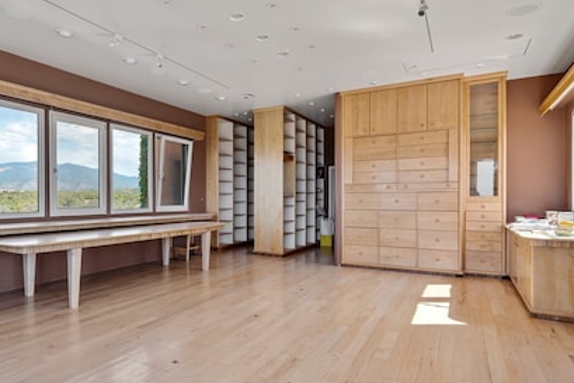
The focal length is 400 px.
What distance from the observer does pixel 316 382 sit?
8.66 ft

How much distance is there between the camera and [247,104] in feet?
26.5

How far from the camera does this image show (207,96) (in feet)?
24.1

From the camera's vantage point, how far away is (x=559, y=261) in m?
4.32

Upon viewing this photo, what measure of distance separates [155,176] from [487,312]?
18.7 feet

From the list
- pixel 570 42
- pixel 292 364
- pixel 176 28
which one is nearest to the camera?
pixel 292 364

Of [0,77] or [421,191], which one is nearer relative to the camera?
[0,77]

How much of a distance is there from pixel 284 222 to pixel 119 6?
5401mm

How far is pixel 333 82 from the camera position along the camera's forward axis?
6625 mm

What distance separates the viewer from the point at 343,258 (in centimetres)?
714

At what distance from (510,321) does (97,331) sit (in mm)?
3930

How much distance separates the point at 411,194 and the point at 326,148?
4.87m

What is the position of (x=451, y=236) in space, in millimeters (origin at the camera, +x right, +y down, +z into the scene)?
(2441, 691, 6488)

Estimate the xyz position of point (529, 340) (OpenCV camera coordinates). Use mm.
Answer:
(2023, 1269, 3700)

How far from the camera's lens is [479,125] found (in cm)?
656

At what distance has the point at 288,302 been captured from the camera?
15.2 feet

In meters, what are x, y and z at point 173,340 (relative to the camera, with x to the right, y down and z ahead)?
(-0.97, 1.26, 3.25)

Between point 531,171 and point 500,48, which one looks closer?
point 500,48

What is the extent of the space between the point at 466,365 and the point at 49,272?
200 inches

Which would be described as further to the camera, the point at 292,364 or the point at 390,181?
the point at 390,181

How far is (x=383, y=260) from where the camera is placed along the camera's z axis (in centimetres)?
686

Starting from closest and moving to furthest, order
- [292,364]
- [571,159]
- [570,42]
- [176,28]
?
1. [292,364]
2. [176,28]
3. [570,42]
4. [571,159]

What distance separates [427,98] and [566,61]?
171cm
